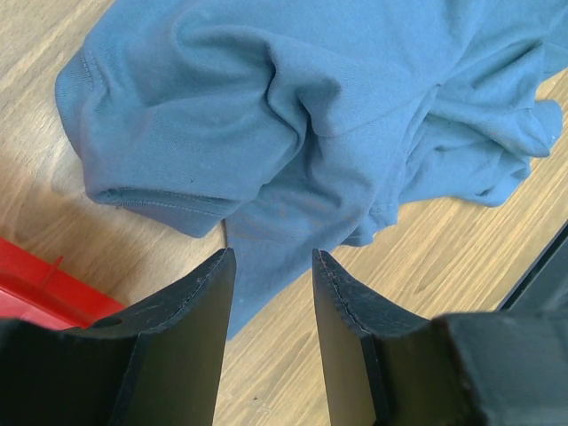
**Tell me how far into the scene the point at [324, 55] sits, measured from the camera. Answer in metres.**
0.164 m

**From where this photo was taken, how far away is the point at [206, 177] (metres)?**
0.170 m

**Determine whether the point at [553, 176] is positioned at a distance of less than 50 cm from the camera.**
Yes

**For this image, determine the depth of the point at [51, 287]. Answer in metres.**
0.172 m

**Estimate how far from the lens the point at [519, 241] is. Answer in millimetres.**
361 mm

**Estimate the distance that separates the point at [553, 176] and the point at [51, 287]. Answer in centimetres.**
43.9 cm

